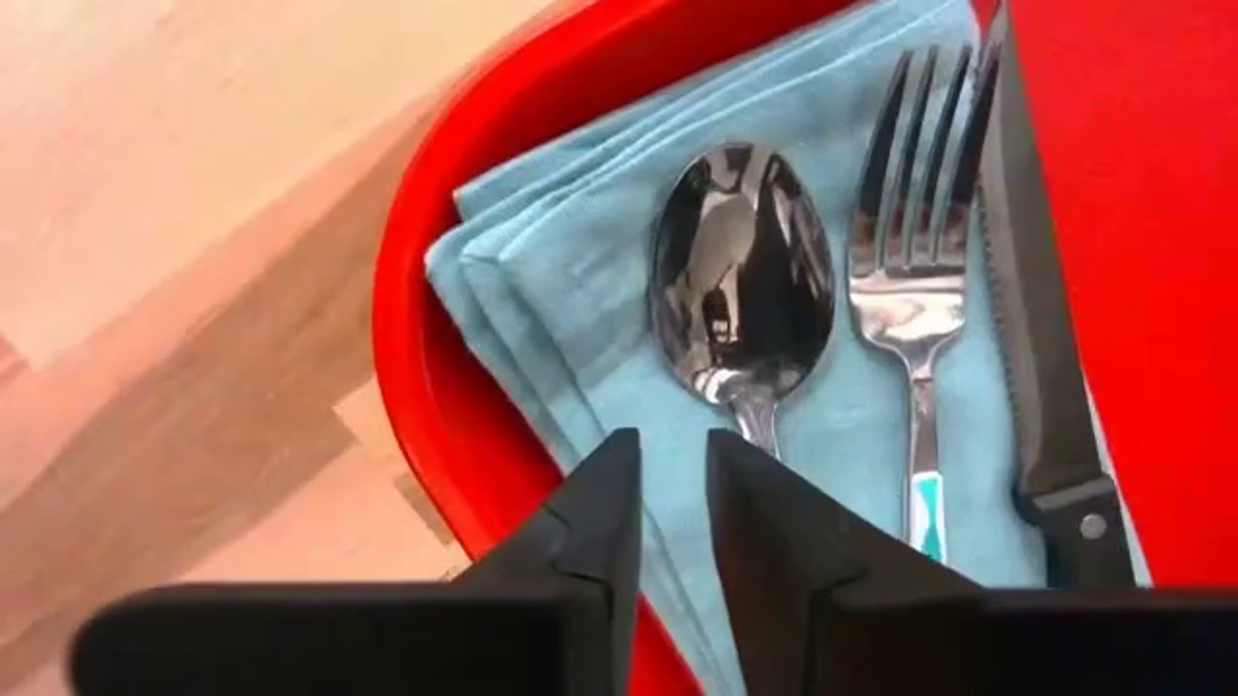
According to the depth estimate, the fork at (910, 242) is 145 millimeters from the camera.
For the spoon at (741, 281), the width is 43 millimeters.
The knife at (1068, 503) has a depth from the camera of 155 millimeters.
